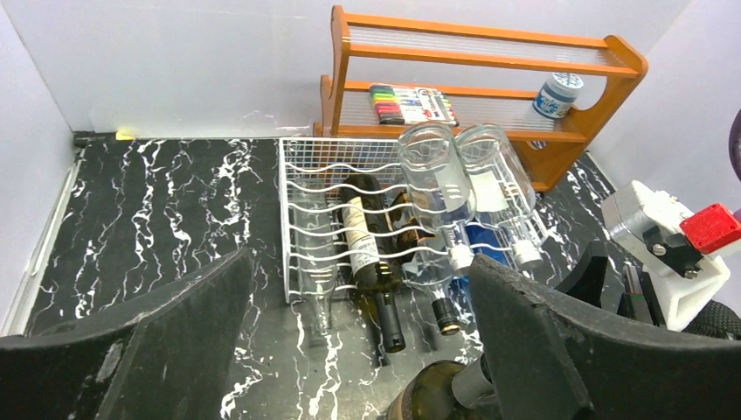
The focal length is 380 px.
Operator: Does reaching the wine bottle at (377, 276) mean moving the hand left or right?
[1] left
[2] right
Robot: [2] right
